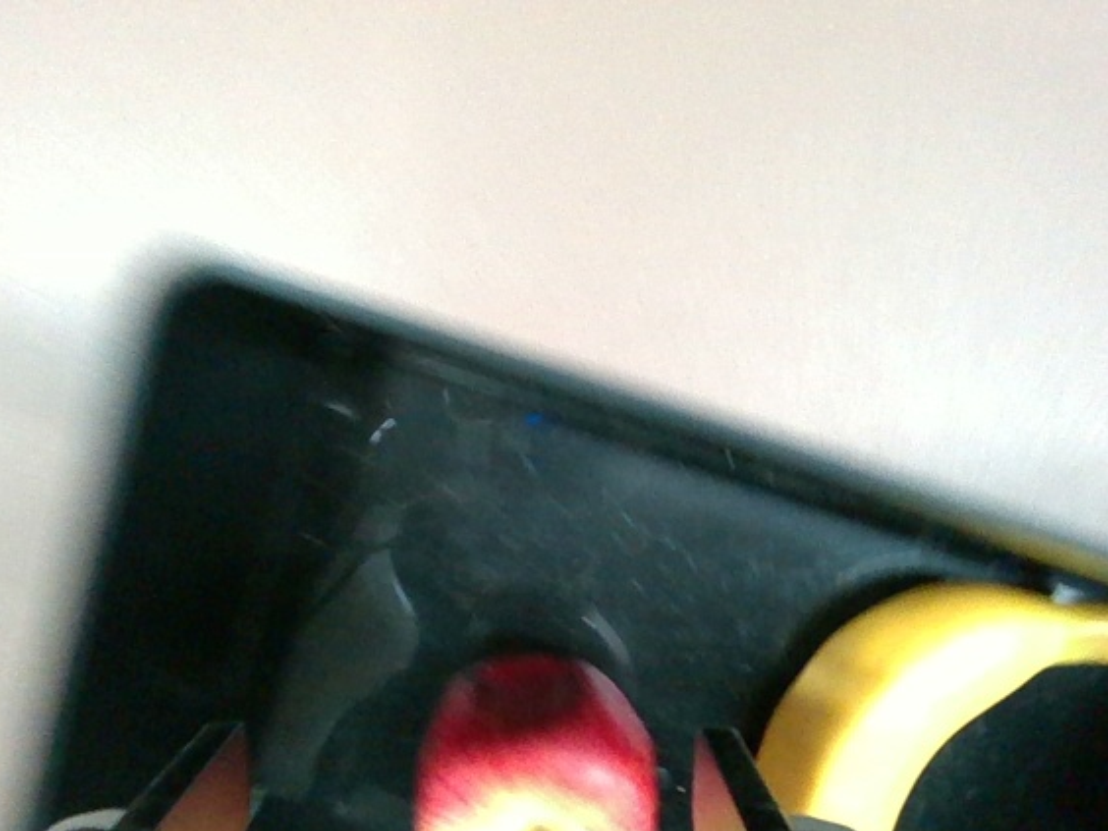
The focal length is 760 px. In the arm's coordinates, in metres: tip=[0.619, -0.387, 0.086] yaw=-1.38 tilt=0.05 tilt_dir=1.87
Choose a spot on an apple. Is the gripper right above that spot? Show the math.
Apple: at (537, 765)
Spot straight below the gripper: (488, 696)
Gap right in the picture ≈ 0.013 m
Gap up in the picture ≈ -0.010 m
Picture right, in the arm's axes = (cos(yaw), sin(yaw)) = (cos(-1.38), sin(-1.38)) = (0.190, -0.982)
Picture up, in the arm's axes = (-sin(yaw), cos(yaw)) = (0.982, 0.190)
Move = gap right · picture right + gap up · picture up = 0.013 · (0.190, -0.982) + (-0.010) · (0.982, 0.190) = (-0.007, -0.015) m
New position = tip + move = (0.619, -0.387) + (-0.007, -0.015) = (0.612, -0.402) m
Length of the move = √((-0.007)² + (-0.015)²) = 0.017 m
Lined up (within 0.02 m)? 0.017 < 0.02, so yes
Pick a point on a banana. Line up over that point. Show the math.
Banana: at (938, 653)
Spot straight below the gripper: (488, 696)
Gap right in the picture ≈ 0.127 m
Gap up in the picture ≈ 0.006 m
Picture right, in the arm's axes = (cos(yaw), sin(yaw)) = (cos(-1.38), sin(-1.38)) = (0.190, -0.982)
Picture up, in the arm's axes = (-sin(yaw), cos(yaw)) = (0.982, 0.190)
Move = gap right · picture right + gap up · picture up = 0.127 · (0.190, -0.982) + 0.006 · (0.982, 0.190) = (0.030, -0.124) m
New position = tip + move = (0.619, -0.387) + (0.030, -0.124) = (0.649, -0.511) m
Length of the move = √(0.030² + (-0.124)²) = 0.128 m
Already lined up (within 0.02 m)? 0.128 ≥ 0.02, so no
